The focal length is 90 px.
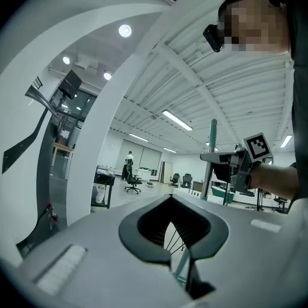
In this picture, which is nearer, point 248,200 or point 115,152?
point 248,200

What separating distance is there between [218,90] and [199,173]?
4.401 meters

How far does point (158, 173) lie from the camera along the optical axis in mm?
5818

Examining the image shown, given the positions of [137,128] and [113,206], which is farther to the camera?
[137,128]

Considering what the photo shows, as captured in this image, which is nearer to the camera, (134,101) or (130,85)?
(130,85)

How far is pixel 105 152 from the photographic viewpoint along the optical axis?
17.642 feet

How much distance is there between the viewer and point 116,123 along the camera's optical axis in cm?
423.8

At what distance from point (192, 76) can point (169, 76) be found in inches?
20.00

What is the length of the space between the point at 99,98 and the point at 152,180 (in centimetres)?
570.0

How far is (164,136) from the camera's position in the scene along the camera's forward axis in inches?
187.73

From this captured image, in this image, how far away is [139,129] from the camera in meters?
4.689

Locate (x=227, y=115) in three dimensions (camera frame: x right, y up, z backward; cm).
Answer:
(200.0, 108.7, -187.4)

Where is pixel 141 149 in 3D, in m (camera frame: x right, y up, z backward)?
(-0.759, 0.275, -5.582)

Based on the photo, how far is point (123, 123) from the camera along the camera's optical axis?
14.317ft

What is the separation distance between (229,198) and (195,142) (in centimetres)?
323.5

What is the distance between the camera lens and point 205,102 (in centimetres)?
181.2

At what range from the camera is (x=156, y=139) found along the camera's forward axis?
204.70 inches
